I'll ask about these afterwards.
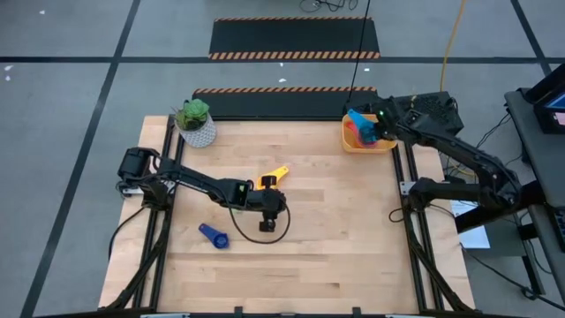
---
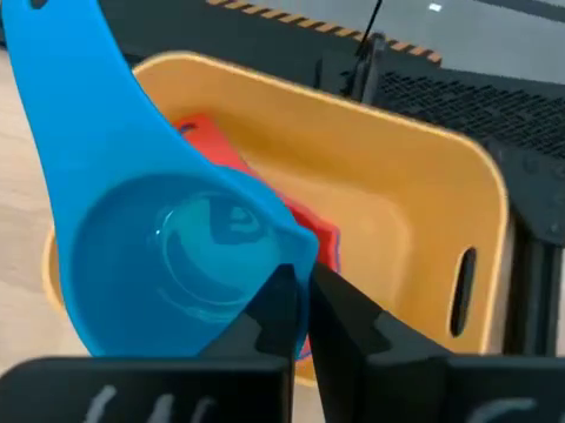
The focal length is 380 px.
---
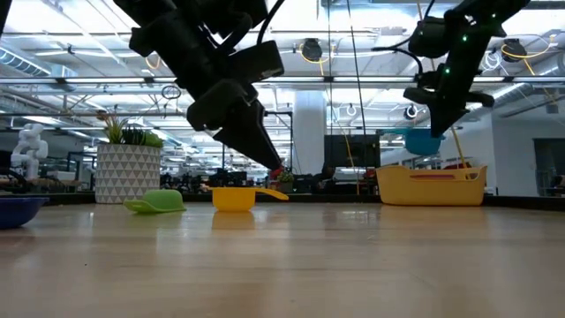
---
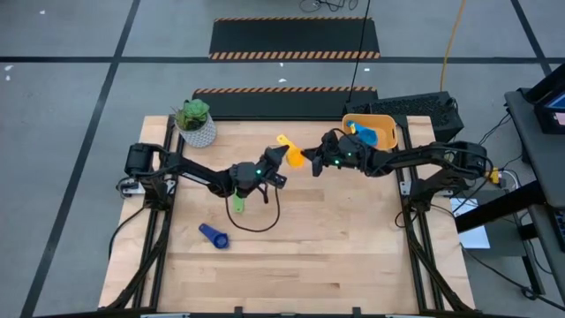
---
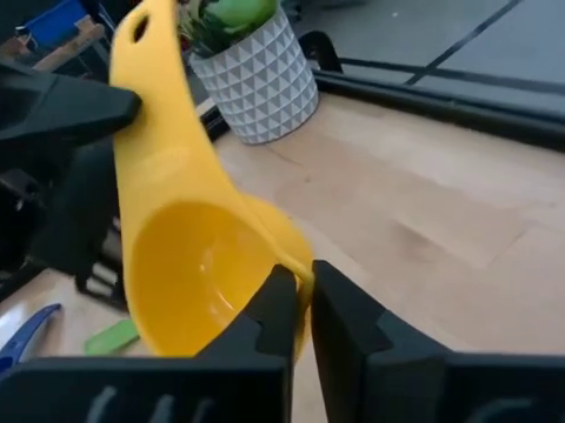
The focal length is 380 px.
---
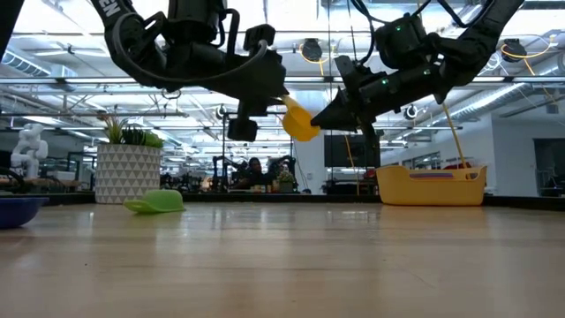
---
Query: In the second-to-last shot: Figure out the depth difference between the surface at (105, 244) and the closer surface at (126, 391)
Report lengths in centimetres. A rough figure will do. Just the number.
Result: 15
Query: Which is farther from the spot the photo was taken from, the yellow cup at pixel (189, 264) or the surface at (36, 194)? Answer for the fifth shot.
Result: surface at (36, 194)
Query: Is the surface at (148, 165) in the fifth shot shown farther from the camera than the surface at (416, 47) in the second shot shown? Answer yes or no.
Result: No.
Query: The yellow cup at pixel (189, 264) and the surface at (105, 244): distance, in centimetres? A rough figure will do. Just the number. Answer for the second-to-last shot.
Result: 8
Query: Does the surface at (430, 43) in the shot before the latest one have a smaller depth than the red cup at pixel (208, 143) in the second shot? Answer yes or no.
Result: No.
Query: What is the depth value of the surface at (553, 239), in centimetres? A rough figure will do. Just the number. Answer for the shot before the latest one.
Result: 24
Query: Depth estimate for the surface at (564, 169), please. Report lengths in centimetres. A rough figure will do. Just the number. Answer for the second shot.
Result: 26
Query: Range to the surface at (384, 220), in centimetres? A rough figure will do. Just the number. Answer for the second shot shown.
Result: 26
